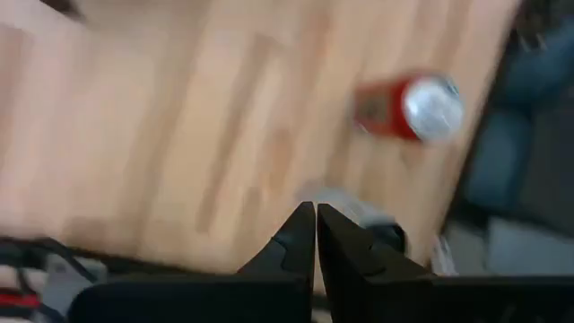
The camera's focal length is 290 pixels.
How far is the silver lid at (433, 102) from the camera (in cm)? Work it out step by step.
Physical span ≈ 5.2 cm
Edges: (433, 76), (433, 139)
Apparent span = 139 − 76 = 63 px
Distance from the camera = focal length × physical span / apparent span = 290 × 5.2 / 63 = 23.9 cm
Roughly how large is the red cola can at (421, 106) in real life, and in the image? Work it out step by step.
Physical span ≈ 10.4 cm
Edges: (354, 106), (463, 106)
Apparent span = 463 − 354 = 109 px
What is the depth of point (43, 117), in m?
0.285
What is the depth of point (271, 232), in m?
0.355
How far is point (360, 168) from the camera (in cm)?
36.9
